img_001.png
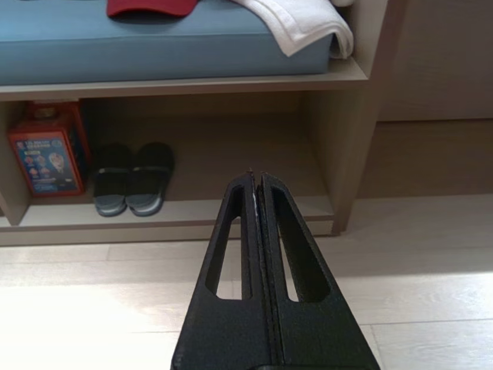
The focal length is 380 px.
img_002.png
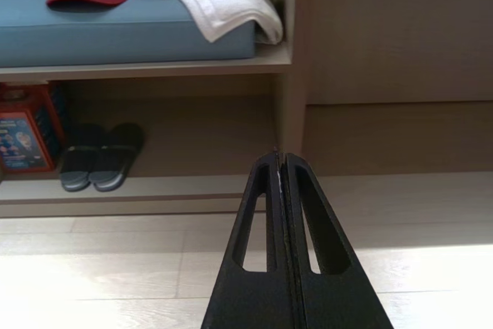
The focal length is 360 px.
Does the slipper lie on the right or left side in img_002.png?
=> Left.
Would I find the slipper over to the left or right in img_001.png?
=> Left.
